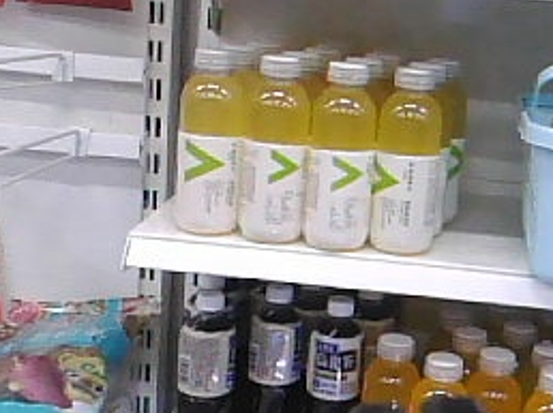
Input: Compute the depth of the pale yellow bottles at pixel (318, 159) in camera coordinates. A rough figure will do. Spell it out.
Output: one hundred one centimetres
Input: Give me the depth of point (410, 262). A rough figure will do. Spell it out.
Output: one hundred two centimetres
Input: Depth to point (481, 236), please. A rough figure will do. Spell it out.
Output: one hundred thirteen centimetres
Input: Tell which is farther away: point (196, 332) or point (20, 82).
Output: point (20, 82)
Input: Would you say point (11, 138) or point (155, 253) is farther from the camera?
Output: point (11, 138)
